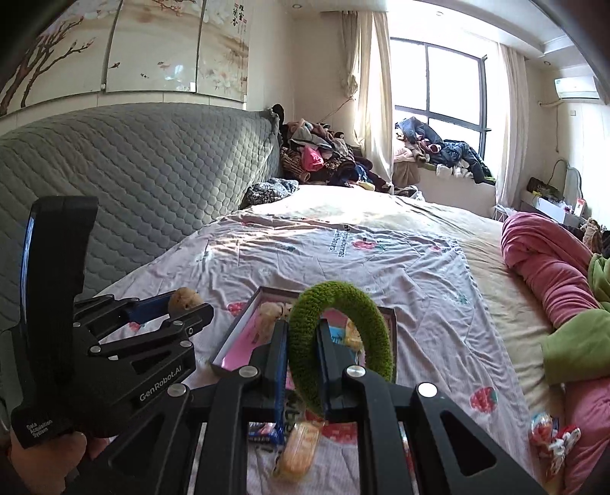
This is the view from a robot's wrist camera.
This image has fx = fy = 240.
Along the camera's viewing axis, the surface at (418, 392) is 6.0 centimeters out.
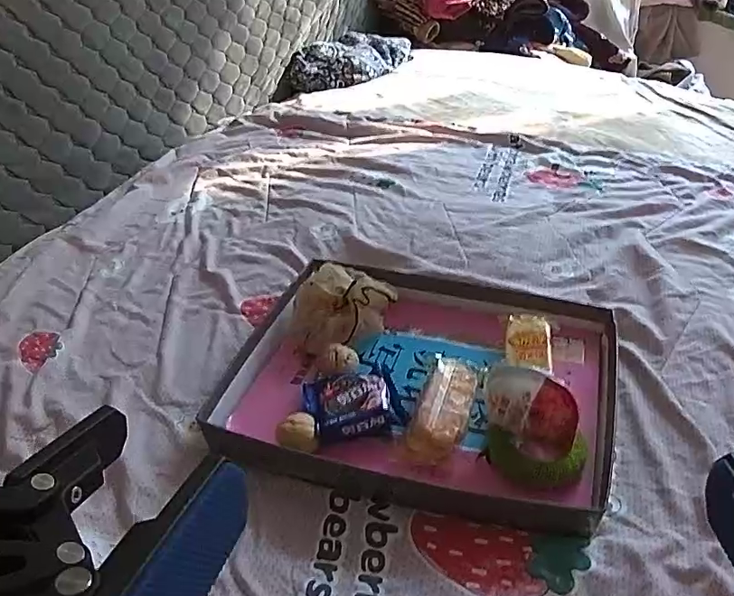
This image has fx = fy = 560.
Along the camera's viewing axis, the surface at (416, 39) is 168.1 centimeters out.
